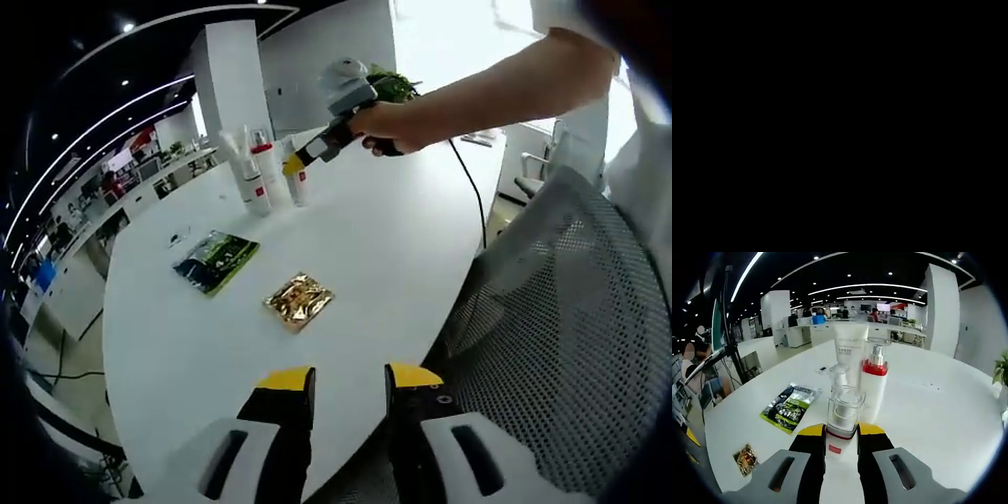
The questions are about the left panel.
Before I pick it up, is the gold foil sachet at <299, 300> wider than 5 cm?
yes
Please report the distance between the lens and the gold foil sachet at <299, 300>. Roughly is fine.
25 cm
